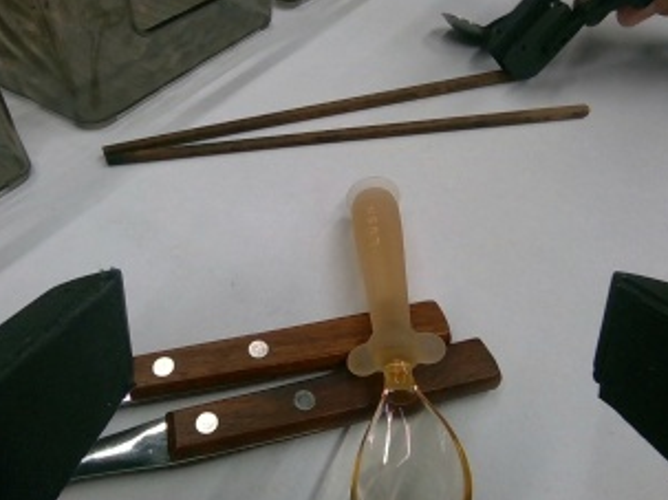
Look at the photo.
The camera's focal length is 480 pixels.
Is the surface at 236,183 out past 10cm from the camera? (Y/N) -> Y
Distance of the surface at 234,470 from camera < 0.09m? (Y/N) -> N
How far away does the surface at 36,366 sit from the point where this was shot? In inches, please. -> 2.3
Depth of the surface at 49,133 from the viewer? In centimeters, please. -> 20.9
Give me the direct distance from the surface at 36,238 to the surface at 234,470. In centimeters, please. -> 11.2
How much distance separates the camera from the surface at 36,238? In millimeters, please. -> 170
